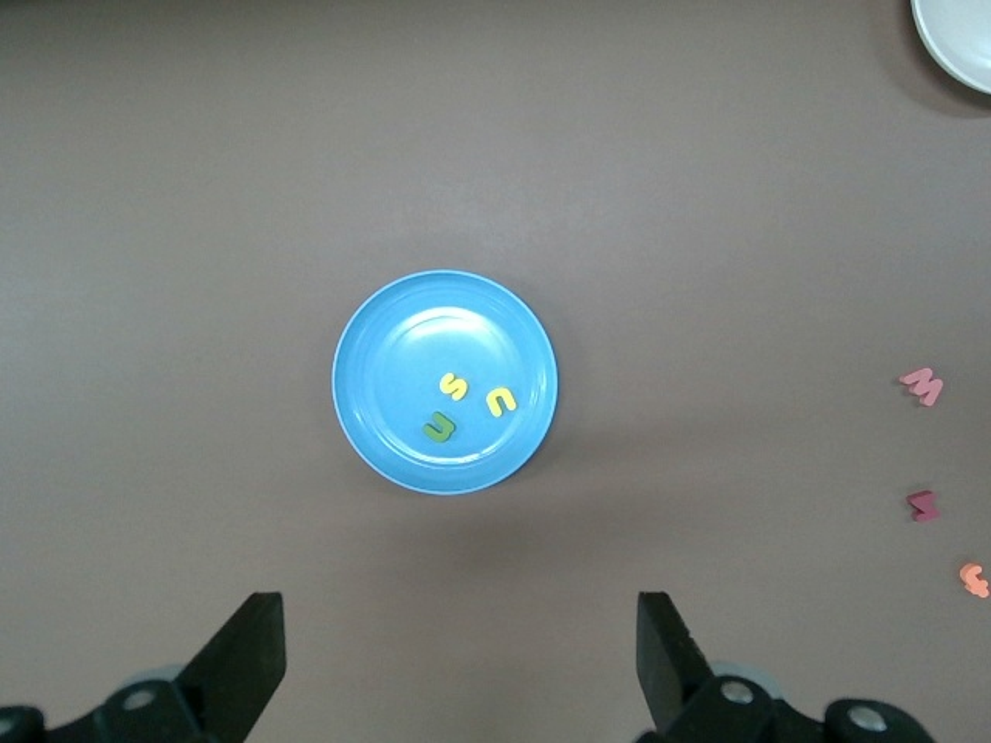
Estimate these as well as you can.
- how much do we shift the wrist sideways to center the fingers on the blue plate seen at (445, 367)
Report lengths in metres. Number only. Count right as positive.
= -0.040
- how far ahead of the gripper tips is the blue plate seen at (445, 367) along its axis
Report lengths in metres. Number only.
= 0.384
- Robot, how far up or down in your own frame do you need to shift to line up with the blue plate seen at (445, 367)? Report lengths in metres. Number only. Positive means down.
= -0.038
